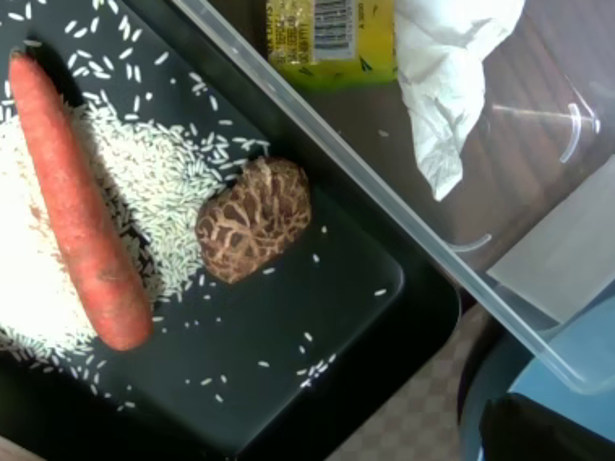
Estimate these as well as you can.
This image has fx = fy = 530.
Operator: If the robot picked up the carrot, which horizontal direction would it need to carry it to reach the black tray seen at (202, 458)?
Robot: right
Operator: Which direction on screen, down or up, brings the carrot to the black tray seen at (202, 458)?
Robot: down
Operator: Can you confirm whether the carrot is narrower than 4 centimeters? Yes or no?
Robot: yes
